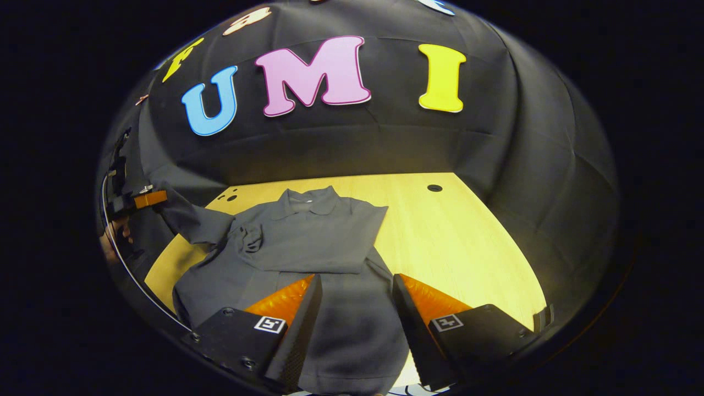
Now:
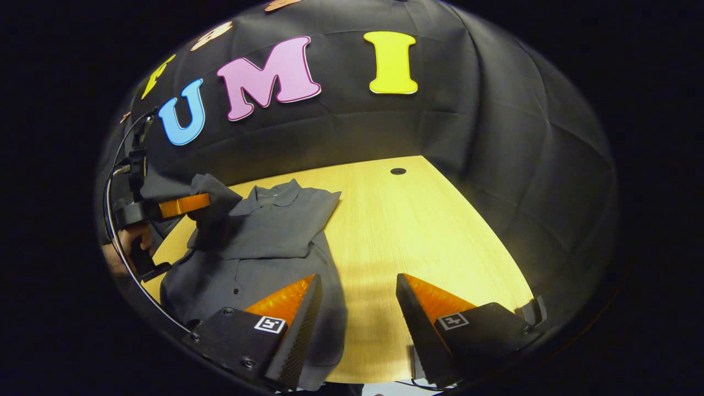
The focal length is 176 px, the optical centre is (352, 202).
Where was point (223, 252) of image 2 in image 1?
[256, 261]
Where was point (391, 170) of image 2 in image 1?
[428, 186]
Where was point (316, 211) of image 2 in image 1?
[364, 225]
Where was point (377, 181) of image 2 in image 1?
[415, 197]
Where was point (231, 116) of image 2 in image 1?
[267, 111]
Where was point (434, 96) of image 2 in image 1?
[475, 116]
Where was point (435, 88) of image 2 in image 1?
[476, 108]
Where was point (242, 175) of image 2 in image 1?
[270, 175]
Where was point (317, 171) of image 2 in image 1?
[350, 179]
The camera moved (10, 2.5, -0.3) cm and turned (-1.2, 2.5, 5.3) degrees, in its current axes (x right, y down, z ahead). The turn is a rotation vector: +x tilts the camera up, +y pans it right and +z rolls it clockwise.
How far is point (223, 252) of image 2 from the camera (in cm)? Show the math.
Same point in image 1: (256, 261)
Lens distortion: too large to triangulate
Depth by eye ~ 34.2 cm
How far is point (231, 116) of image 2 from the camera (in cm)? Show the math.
Same point in image 1: (267, 111)
Lens distortion: too large to triangulate
Depth by eye ~ 45.9 cm
